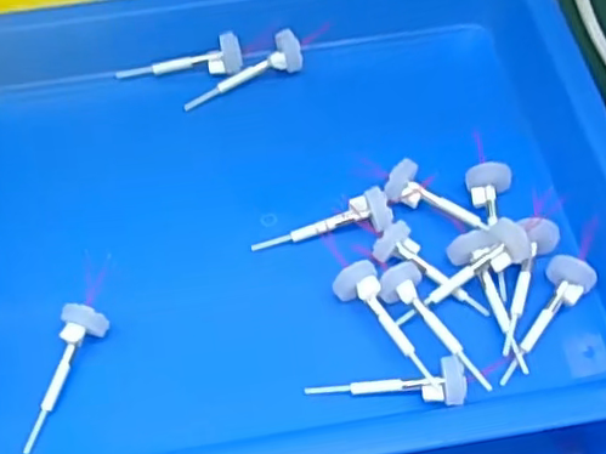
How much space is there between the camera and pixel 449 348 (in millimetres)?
311

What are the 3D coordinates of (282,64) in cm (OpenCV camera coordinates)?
(-1.2, -8.4, 40.2)

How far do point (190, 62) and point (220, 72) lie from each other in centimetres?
1.7

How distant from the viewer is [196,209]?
1.209 ft

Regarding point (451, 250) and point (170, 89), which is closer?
point (451, 250)

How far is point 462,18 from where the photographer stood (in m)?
0.414

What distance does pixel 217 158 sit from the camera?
38.4cm

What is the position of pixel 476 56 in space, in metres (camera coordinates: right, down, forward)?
(0.090, -0.086, 0.403)

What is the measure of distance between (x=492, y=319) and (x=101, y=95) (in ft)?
0.760

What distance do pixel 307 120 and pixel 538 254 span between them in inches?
5.31

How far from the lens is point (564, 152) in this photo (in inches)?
14.57

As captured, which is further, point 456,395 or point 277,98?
point 277,98

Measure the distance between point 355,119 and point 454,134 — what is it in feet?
0.168

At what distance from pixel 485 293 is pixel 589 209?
0.215ft

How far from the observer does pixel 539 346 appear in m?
0.323

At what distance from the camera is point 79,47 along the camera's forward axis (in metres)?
0.401

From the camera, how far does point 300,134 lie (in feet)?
1.280

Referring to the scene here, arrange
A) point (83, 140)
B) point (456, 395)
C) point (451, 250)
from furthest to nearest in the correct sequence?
point (83, 140)
point (451, 250)
point (456, 395)

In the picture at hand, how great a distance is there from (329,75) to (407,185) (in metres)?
0.083

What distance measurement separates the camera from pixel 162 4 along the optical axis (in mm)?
416

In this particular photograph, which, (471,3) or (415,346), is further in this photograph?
(471,3)

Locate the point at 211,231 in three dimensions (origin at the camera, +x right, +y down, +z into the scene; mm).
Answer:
(-45, 3, 358)

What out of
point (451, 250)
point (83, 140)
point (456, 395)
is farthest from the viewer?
point (83, 140)
